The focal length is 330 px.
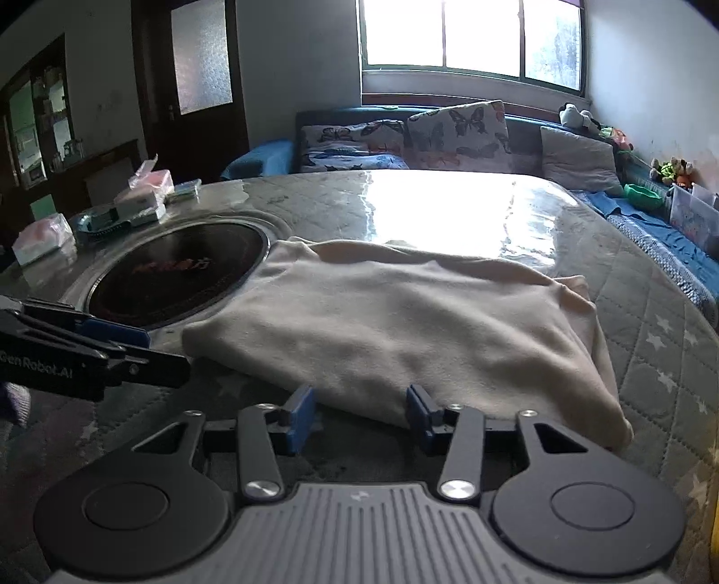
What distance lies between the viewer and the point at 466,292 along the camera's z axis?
224 millimetres

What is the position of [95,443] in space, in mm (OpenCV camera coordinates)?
(-173, 86, 152)

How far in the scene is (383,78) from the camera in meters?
2.19

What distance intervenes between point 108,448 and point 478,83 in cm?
301.6

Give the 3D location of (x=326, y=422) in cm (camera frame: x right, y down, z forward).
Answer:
(-1.9, 6.1, 17.3)

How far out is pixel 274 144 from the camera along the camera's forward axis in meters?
1.70

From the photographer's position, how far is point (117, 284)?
316 millimetres

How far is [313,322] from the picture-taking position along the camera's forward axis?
0.21m

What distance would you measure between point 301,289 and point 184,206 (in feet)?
1.38

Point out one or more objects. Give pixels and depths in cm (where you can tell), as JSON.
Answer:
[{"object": "cream garment", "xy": [396, 323], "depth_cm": 20.6}, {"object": "quilted table", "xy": [652, 342]}, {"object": "round cooktop", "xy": [180, 278], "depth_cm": 31.2}]

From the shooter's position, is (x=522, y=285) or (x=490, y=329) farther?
(x=522, y=285)

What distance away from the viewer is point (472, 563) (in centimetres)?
3.6

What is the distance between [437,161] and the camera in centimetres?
175.9

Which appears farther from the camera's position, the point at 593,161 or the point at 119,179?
the point at 119,179

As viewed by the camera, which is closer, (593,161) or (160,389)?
(160,389)

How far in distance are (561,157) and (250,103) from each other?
6.788 feet

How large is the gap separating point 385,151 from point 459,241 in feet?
5.46

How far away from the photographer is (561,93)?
208.7 centimetres
